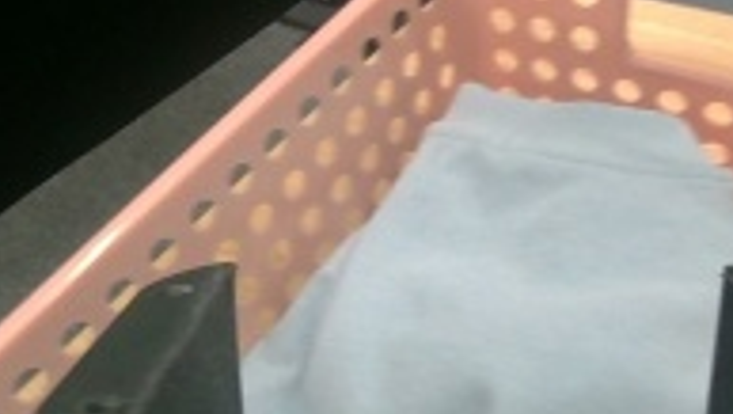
Operator: Depth of the cloth at (518, 385) from the viewer? Answer in centimetres.
Robot: 17.5
Operator: Where along the depth axis is the point at (522, 256), counting from the camera? Answer in centimetres.
Robot: 21.2
